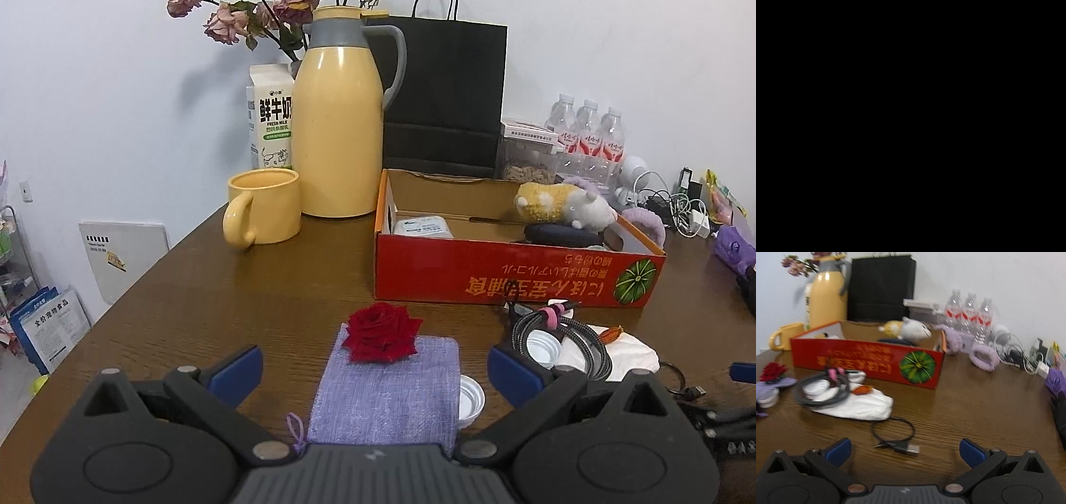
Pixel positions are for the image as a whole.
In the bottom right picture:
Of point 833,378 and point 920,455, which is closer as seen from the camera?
point 920,455

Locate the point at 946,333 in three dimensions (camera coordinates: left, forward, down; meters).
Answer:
(-0.105, 0.474, -0.131)

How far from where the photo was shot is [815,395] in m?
0.219

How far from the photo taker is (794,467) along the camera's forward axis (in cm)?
5.6

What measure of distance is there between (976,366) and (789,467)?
18.36 inches

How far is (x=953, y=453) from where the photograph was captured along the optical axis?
0.171 m

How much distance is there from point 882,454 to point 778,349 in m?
0.495

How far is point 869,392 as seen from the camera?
0.763 feet

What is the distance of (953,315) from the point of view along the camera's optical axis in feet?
1.950

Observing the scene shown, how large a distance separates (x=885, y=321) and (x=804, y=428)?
507 millimetres

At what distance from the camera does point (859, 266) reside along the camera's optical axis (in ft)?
1.739

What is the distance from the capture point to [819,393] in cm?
22.4

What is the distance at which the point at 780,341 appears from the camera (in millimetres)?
414

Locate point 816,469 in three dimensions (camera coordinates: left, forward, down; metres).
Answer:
(0.045, 0.061, 0.042)

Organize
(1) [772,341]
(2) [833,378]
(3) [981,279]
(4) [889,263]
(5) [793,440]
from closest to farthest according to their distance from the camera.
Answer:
(5) [793,440] → (2) [833,378] → (1) [772,341] → (4) [889,263] → (3) [981,279]

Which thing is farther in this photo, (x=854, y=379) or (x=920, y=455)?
(x=854, y=379)

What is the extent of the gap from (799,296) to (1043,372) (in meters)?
1.259
